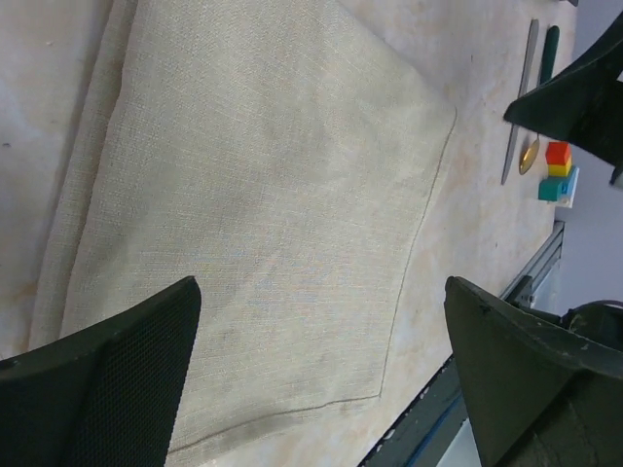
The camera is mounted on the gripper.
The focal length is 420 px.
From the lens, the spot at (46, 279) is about 14.8 cm away.
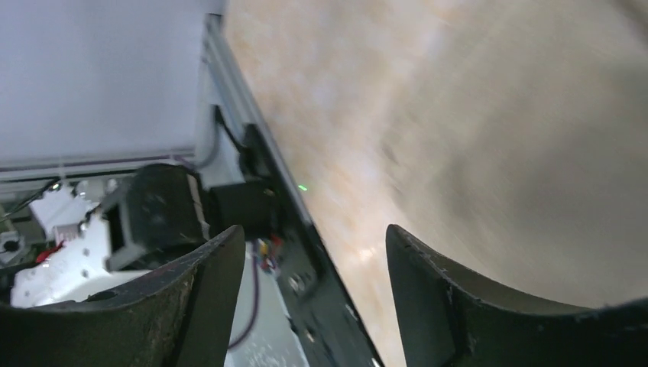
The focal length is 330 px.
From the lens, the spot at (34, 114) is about 47.5 cm away.
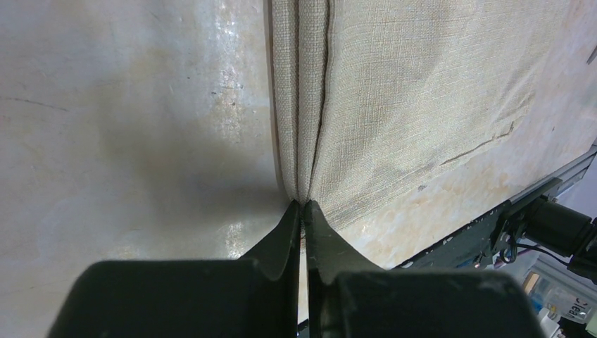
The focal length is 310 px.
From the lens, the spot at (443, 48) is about 16.3 cm away.
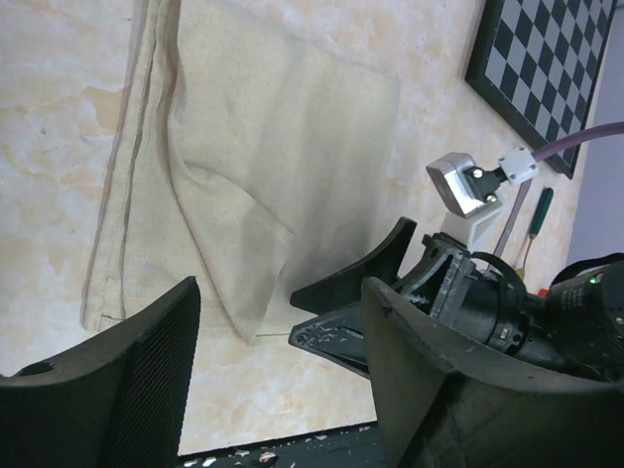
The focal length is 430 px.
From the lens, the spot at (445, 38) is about 47.6 cm away.
